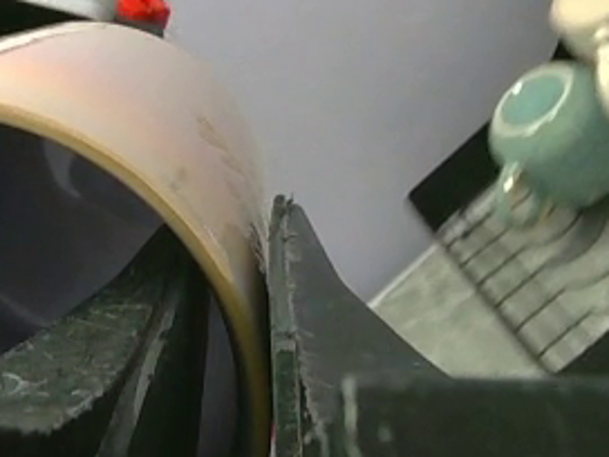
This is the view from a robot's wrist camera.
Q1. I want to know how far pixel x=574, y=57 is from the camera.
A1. 83.1 cm.

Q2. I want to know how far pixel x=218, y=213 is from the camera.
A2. 11.8 cm.

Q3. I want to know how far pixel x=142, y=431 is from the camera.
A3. 7.9 cm.

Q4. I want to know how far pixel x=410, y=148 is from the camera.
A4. 88.3 cm.

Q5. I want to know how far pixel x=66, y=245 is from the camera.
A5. 19.5 cm.

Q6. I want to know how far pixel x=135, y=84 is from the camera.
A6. 13.6 cm.

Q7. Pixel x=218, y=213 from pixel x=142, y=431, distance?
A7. 4.4 cm.

